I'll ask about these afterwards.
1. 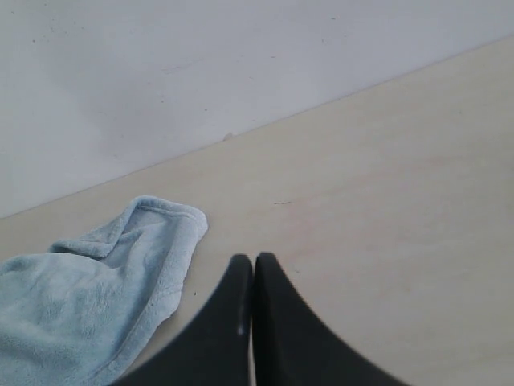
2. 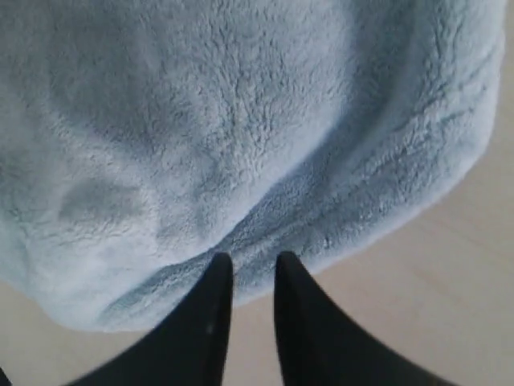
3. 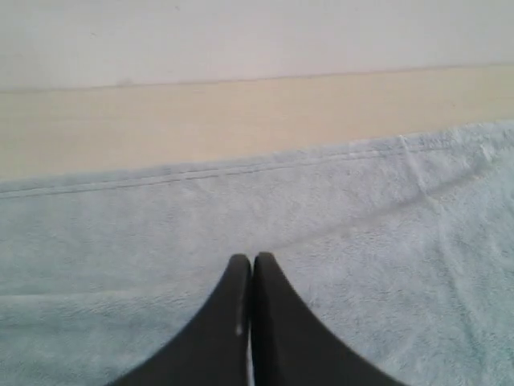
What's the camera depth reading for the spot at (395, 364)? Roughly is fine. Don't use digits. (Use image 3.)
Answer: ten inches
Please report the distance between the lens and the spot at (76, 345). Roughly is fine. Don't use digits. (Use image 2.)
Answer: ten inches
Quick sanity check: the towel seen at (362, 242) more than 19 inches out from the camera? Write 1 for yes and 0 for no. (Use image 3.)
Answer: 0
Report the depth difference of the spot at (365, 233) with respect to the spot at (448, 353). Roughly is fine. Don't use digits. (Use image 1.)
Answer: five inches
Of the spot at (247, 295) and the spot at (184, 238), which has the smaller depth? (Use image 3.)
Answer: the spot at (247, 295)
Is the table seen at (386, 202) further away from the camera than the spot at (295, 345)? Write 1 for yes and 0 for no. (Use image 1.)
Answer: 1
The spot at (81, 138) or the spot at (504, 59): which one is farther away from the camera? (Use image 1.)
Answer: the spot at (81, 138)
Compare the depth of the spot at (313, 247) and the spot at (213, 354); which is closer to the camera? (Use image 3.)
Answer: the spot at (213, 354)
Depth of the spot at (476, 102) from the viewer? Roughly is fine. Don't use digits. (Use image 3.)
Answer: sixteen inches
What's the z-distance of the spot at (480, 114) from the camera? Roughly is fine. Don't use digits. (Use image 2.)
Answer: five inches
